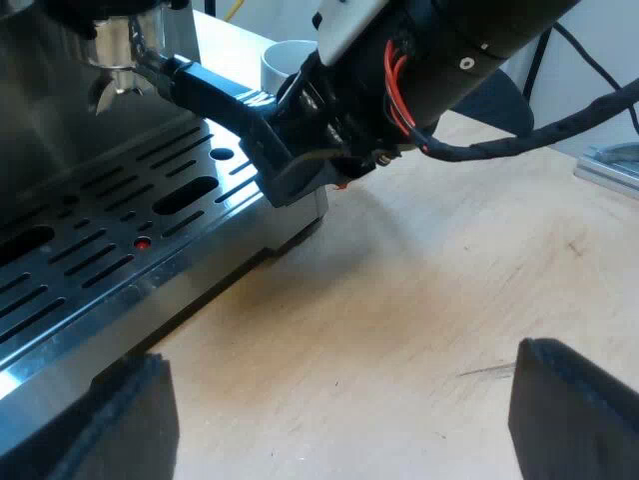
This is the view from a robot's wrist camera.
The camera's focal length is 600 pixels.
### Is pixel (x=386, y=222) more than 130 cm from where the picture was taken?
Nope

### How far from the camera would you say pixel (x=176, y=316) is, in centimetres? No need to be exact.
Its depth is about 42 cm.

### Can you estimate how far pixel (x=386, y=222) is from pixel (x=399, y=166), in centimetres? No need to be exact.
Roughly 9 cm in a straight line.

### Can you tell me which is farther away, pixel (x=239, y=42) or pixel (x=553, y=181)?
Pixel (x=239, y=42) lies farther out.

